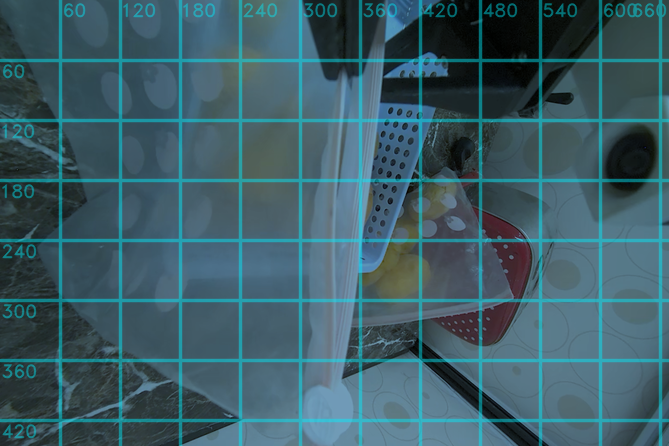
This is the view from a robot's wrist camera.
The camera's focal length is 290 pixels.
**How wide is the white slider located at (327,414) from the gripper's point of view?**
1.6 cm

